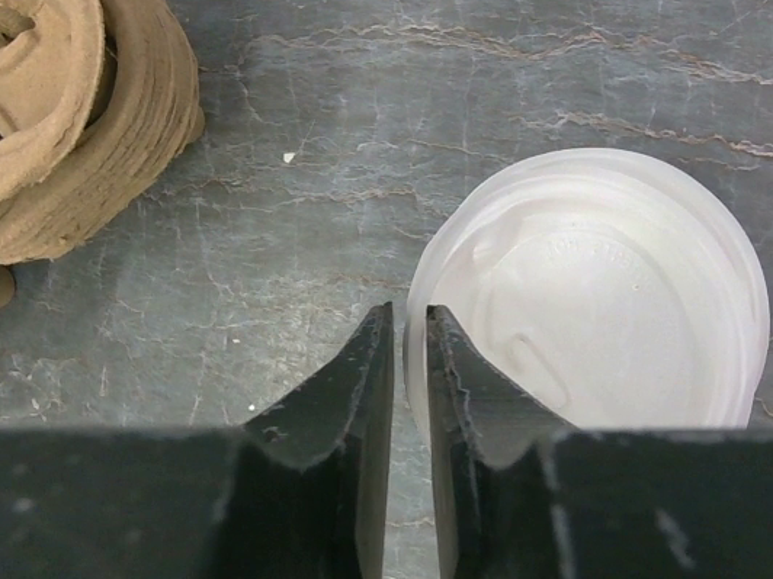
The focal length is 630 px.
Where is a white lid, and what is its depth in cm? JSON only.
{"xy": [592, 267], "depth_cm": 16.1}
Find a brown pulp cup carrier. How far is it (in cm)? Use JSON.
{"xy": [0, 103], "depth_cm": 21.5}
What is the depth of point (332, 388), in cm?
9.3
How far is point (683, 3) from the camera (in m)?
0.215
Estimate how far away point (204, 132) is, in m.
0.249
